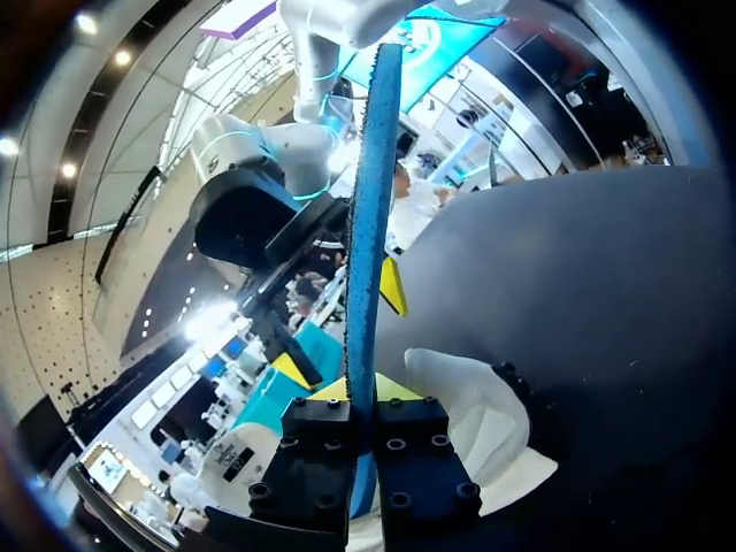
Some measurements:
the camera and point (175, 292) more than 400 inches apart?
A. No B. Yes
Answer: A
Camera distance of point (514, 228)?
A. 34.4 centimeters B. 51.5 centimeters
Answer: A
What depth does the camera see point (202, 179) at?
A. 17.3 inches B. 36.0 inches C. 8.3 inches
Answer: C
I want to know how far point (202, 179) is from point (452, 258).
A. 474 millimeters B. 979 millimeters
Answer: A
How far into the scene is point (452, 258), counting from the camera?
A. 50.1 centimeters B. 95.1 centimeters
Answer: A
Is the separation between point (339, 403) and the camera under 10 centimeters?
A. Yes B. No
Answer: A
